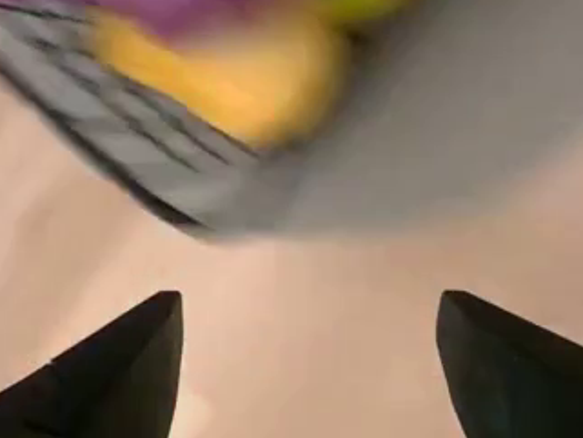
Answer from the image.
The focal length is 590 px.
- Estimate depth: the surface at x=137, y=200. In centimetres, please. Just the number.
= 30.1
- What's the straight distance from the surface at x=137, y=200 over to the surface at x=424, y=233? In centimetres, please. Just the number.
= 14.4
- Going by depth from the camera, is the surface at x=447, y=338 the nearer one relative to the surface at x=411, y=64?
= Yep
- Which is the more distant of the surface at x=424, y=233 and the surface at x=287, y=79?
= surface at x=424, y=233
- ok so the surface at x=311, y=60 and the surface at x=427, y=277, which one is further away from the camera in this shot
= surface at x=427, y=277
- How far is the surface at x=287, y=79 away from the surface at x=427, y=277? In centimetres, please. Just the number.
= 12.1
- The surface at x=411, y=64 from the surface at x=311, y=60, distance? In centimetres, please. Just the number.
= 8.3
